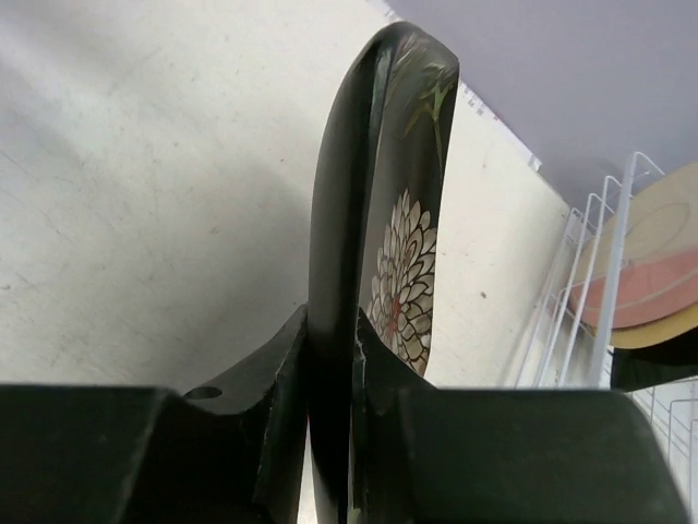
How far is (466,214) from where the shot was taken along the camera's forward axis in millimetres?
436

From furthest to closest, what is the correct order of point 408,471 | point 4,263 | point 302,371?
point 4,263, point 302,371, point 408,471

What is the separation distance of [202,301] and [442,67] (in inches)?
7.64

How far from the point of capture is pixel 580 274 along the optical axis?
46.5cm

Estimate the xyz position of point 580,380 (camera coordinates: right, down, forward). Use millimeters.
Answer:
(240, 116, 439)

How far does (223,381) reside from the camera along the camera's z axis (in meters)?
0.083

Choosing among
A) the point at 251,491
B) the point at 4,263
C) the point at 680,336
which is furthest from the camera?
the point at 680,336

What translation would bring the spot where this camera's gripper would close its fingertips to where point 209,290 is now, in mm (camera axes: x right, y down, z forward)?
(-84, -2, 128)

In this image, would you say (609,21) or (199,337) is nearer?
(199,337)

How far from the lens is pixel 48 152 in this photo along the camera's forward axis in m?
0.257

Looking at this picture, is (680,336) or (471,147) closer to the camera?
(680,336)

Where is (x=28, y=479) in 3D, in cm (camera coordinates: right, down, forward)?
(-2.3, 1.5, 3.0)

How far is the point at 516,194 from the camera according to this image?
0.495 metres

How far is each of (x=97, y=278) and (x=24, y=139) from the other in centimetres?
9.6

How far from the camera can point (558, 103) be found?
51.2 centimetres

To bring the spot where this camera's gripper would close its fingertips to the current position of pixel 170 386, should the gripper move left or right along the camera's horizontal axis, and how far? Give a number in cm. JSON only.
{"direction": "left", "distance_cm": 9.7}

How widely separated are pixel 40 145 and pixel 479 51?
470 mm

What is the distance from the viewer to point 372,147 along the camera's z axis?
10.2 cm

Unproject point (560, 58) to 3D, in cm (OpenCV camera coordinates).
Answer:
(23.9, -23.8, 47.9)

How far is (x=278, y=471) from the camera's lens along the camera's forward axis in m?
0.074

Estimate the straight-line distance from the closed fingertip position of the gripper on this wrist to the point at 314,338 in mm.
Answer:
37

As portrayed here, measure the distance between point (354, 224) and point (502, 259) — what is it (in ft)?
1.224

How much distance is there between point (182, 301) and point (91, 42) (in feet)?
0.644

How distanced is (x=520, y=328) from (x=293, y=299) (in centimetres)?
23.9

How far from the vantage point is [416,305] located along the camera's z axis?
9.72 inches

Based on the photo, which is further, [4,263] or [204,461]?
[4,263]

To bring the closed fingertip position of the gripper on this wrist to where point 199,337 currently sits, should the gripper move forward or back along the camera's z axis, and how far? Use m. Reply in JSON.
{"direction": "forward", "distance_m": 0.114}
